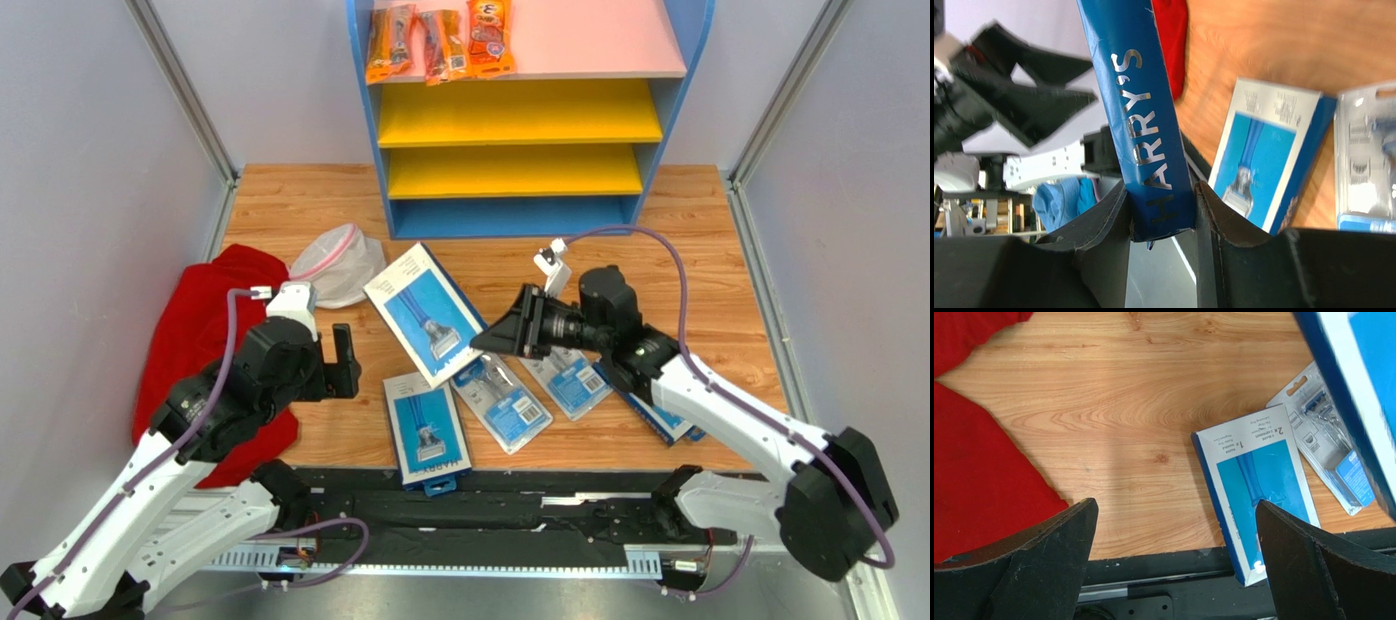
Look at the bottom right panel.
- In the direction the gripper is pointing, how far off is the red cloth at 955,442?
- 0.123 m from the fingertips.
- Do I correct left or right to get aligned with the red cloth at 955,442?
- Left, as far as I can tell.
